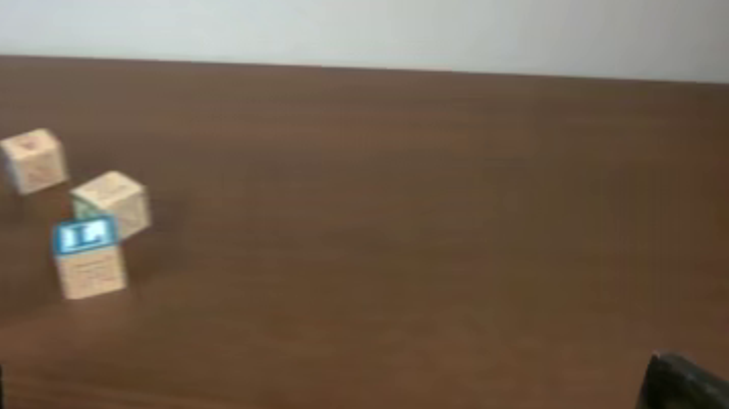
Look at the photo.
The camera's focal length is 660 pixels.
Where along the depth axis is the point at 660,161, counting from the camera?
Answer:
49.9 centimetres.
What's the depth of the point at 70,330 in this frame?
Answer:
33.2 centimetres.
I need to know: is the point at 106,391 over 60 centimetres from the camera? Yes or no?
Answer:
No.
Find the distance between the point at 39,387 and the camera.
Answer:
30.3 centimetres.
